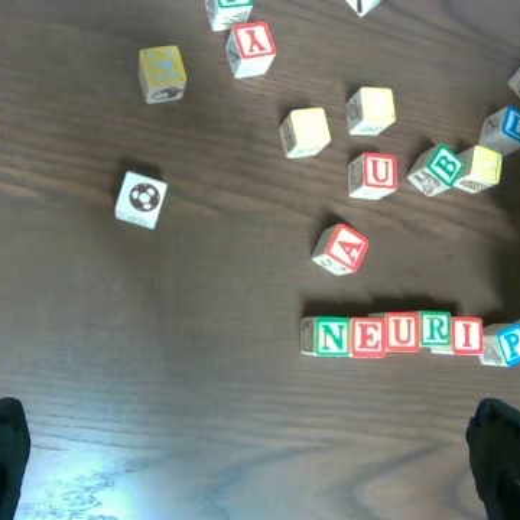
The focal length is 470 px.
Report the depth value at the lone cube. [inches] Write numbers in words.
Thirteen inches

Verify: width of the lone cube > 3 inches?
No

